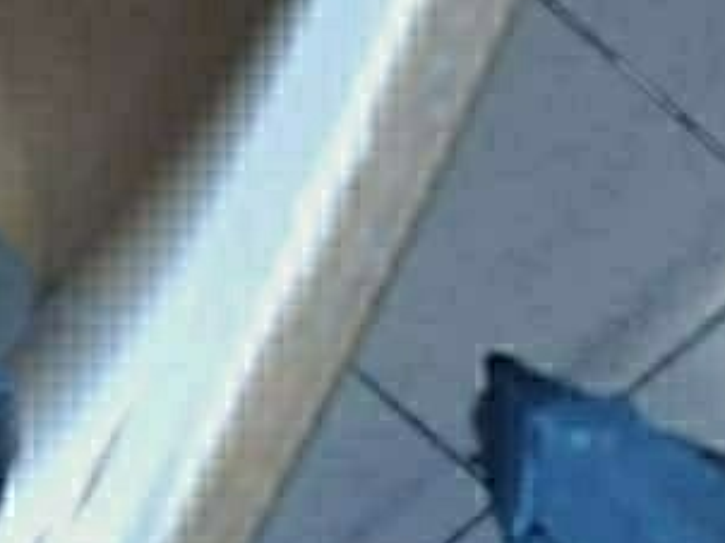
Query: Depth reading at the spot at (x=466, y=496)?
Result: 103.4 centimetres.
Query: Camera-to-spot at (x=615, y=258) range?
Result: 92.8 centimetres.
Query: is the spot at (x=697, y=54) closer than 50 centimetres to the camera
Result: No.
